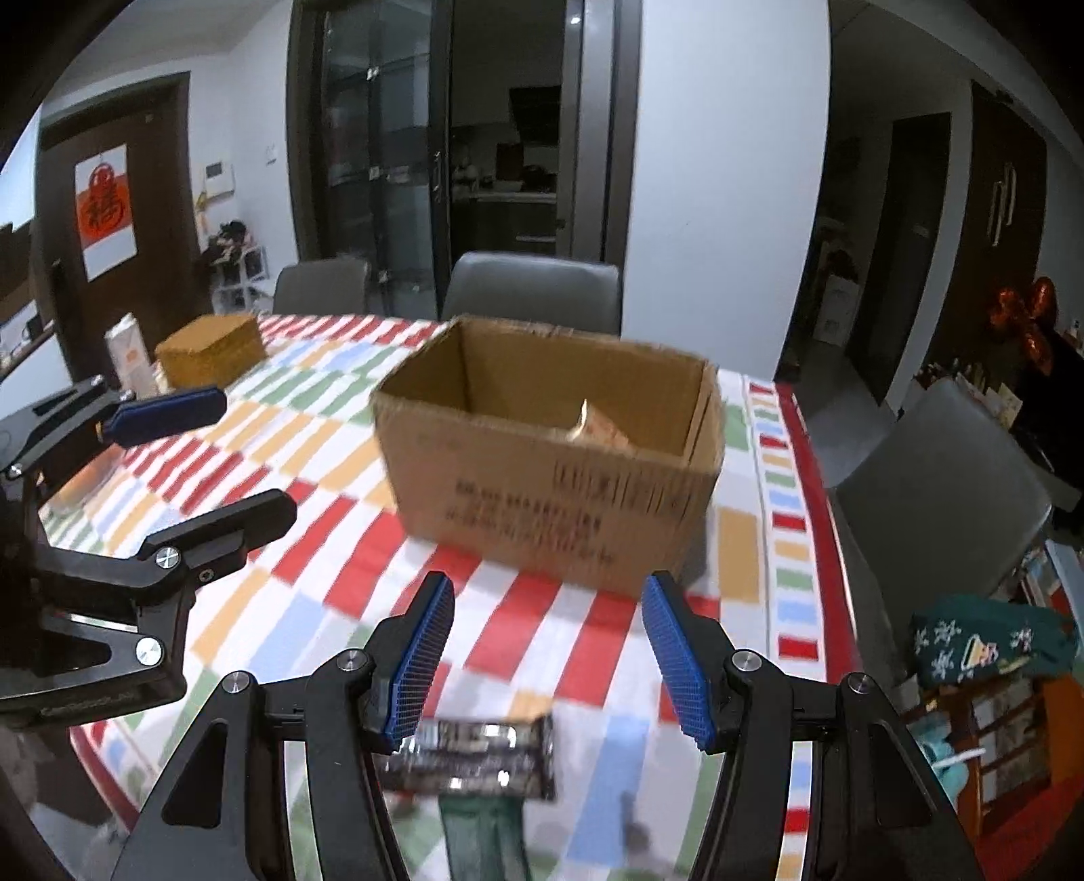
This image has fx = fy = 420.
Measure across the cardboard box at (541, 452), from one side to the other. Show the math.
True size ≈ 20.4 cm
Edge pixels: (515, 567), (569, 331)
Size in pixels = √((569 - 515)² + (567 - 331)²) = 242 px
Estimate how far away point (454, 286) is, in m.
0.822
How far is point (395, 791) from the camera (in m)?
0.199
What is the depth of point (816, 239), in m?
2.613
